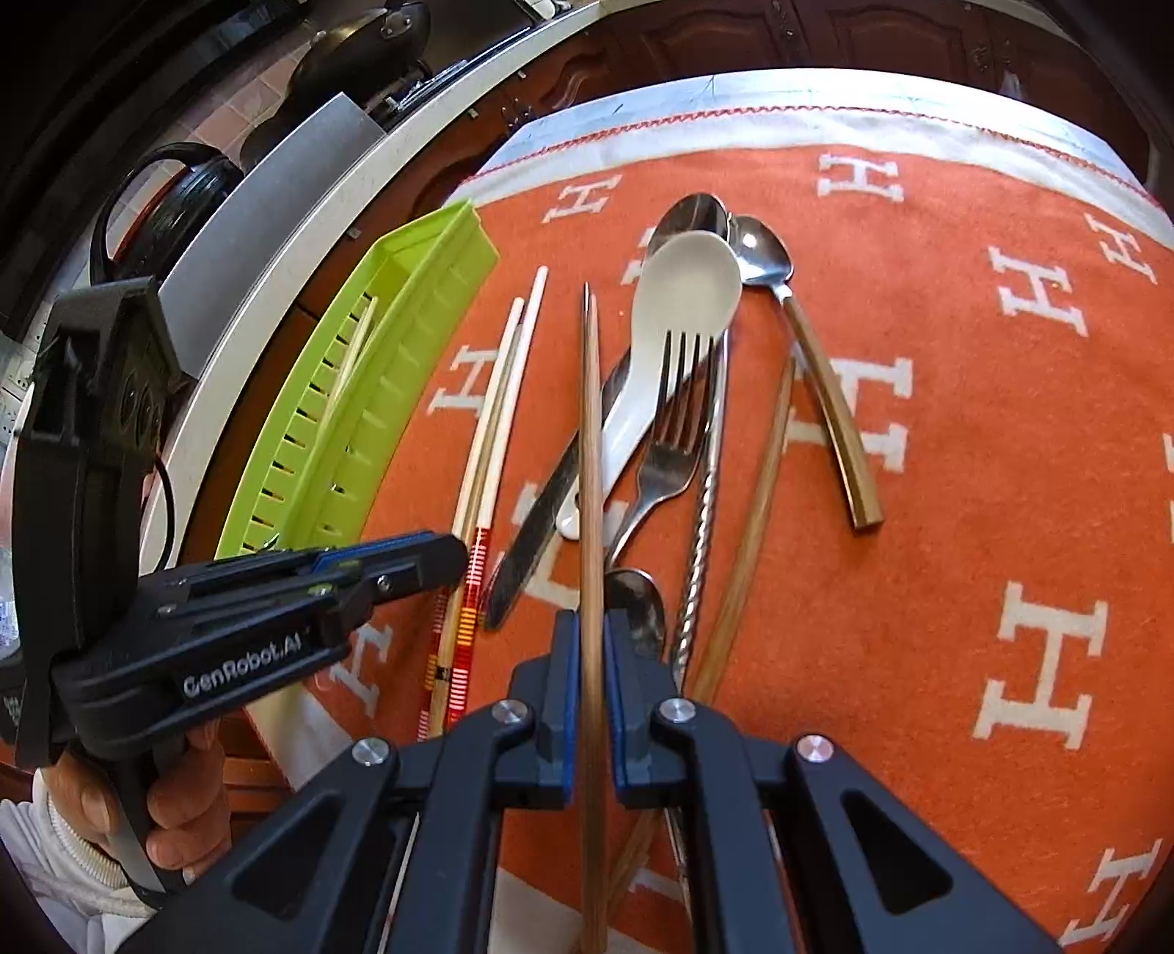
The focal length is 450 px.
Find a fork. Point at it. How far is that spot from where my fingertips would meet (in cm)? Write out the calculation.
Where the fingertips would meet: pixel (592, 629), depth ≈ 12.9 cm
Fork: pixel (670, 459), depth ≈ 15.0 cm
Forward = object depth − fingertip depth = 15.0 − 12.9 = 2.1 cm
Right of the fingertips ≈ 2.6 cm
Down from the fingertips ≈ -5.2 cm
Distance = √(forward² + right² + down²) = √(2.1² + 2.6² + (-5.2)²) = 6.2 cm
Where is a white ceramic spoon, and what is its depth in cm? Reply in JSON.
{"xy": [690, 286], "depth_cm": 15.2}
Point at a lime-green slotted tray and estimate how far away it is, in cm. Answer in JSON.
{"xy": [307, 488], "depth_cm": 18.6}
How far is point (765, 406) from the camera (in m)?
0.142
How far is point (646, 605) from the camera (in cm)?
13.1
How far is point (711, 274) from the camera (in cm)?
14.7
